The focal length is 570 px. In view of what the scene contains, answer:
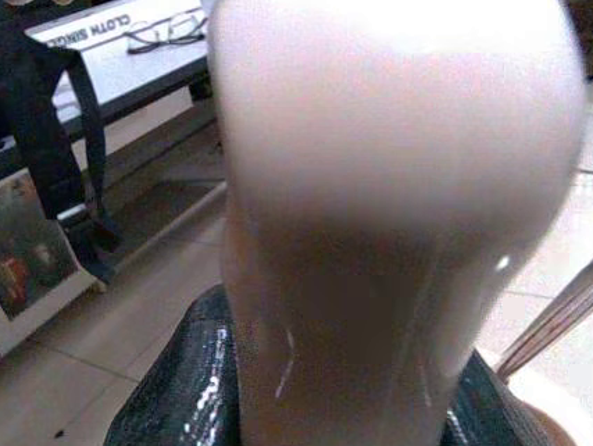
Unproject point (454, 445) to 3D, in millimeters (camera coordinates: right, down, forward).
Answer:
(16, 23, 58)

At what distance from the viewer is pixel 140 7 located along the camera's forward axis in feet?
3.32

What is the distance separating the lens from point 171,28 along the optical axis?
3.064 feet

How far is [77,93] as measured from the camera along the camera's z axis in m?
0.57

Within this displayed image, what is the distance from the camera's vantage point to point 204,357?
0.07m

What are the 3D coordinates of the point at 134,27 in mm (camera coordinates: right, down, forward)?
(-287, -344, 997)

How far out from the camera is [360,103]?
5.6 centimetres

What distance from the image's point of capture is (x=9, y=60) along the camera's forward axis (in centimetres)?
46.3

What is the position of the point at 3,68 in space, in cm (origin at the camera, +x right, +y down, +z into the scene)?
(-24.2, -12.7, 45.9)

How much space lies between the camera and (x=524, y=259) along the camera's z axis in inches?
2.61

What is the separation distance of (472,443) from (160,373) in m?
0.04

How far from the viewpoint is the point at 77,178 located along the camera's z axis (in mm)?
515

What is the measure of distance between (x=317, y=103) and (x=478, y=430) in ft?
0.12

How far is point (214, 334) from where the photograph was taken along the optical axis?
0.07 metres
